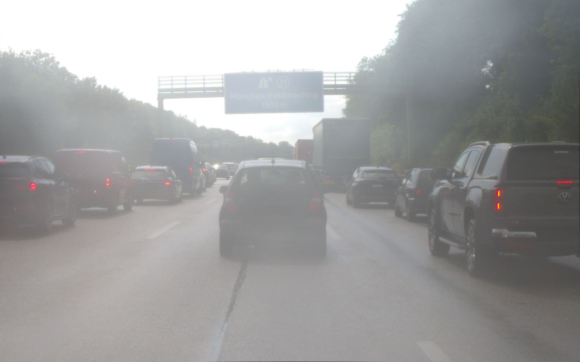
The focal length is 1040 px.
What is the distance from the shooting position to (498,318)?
10.1m

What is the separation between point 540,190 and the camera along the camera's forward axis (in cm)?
1258

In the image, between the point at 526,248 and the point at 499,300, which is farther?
the point at 526,248

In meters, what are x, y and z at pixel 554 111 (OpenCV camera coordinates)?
(13.35, -3.26, 51.79)

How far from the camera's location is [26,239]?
20.1 metres

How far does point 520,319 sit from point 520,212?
8.36 ft

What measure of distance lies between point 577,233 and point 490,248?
1090mm

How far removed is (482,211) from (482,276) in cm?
109

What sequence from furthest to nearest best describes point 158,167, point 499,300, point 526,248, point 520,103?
point 520,103
point 158,167
point 526,248
point 499,300

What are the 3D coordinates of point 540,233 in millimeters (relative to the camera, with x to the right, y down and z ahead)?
(3060, 674, 12533)

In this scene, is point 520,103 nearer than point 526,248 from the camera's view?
No

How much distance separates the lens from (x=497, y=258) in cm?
1318

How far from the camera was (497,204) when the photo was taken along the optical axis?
12789 millimetres

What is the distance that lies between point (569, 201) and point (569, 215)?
0.17m

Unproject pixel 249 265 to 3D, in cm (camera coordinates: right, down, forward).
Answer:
(-60, 135, 1585)

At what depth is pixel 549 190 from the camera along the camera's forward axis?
12.6 m

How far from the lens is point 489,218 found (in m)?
12.7

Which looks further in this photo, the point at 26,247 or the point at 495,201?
the point at 26,247

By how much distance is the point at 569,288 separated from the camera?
12628 millimetres

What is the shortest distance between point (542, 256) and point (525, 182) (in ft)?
2.98

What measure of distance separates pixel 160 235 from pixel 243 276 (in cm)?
784

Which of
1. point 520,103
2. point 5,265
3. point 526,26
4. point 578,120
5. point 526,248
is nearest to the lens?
point 526,248

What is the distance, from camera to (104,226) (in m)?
24.7
